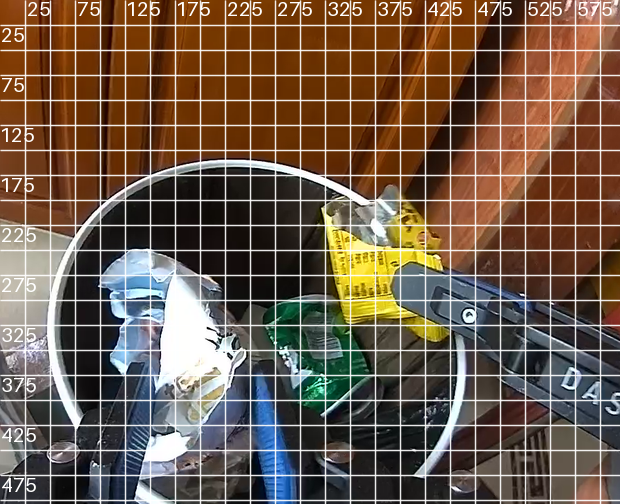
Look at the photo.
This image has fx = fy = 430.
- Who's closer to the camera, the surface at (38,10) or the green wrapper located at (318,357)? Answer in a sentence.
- Comparing the surface at (38,10) with the green wrapper located at (318,357), the nearer to the camera is the green wrapper located at (318,357).
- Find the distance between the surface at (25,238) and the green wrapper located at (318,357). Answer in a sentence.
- Taking depth into account, the surface at (25,238) and the green wrapper located at (318,357) are 727 millimeters apart.
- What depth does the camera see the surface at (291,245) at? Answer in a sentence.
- From the look of it, the surface at (291,245) is 287 millimeters from the camera.
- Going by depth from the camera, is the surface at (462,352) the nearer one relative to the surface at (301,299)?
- Yes
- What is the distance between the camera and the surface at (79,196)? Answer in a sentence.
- The estimated depth of the surface at (79,196) from the camera is 638 millimeters.
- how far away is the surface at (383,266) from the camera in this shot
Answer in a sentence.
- The distance between the camera and the surface at (383,266) comes out to 174 millimeters.
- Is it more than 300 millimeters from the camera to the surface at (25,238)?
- Yes
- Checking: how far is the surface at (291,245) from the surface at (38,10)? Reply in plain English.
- Straight-line distance, the surface at (291,245) to the surface at (38,10): 462 millimeters.
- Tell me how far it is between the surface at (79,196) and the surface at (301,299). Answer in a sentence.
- The actual distance between the surface at (79,196) and the surface at (301,299) is close to 545 millimeters.
